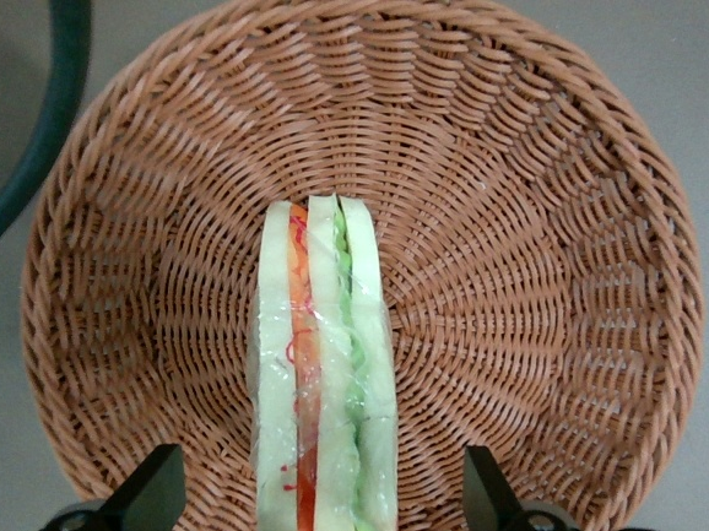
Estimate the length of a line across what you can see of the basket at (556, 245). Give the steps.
Real size ≈ 28.8 cm
Edges: (22, 294), (701, 294)
Size in the image = 701 - 22 = 679 px
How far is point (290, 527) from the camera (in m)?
0.147
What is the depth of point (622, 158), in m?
0.191
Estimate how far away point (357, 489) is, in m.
0.152
